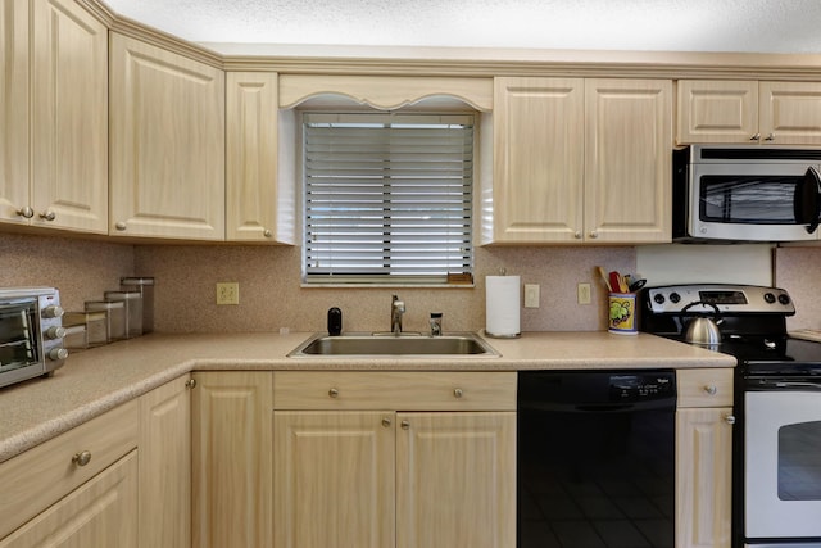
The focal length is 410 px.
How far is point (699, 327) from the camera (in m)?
1.841
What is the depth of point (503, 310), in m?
1.911
